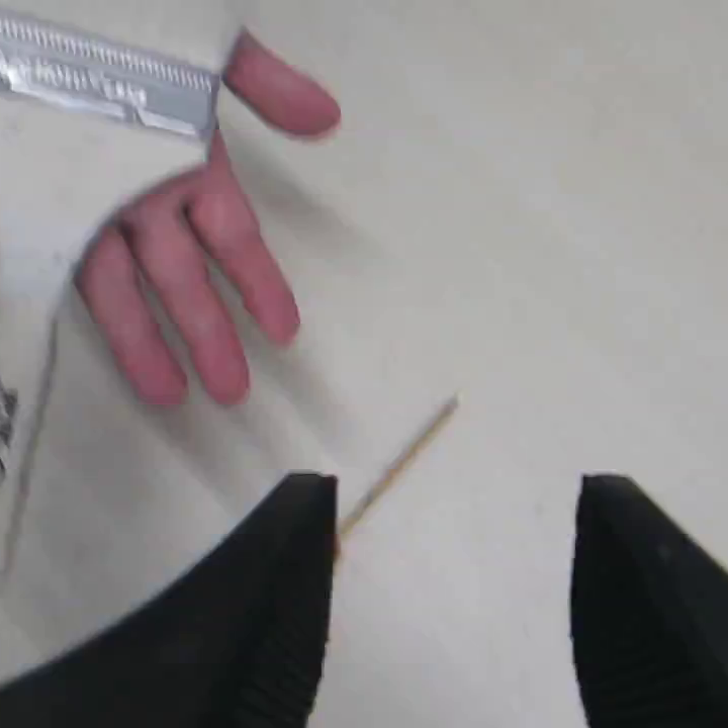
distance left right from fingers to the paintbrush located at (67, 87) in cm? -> I'd say 9.9 cm left.
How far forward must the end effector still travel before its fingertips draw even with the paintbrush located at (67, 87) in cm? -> 13.9 cm forward.
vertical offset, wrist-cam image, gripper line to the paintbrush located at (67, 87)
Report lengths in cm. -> The paintbrush located at (67, 87) is 4.4 cm up.
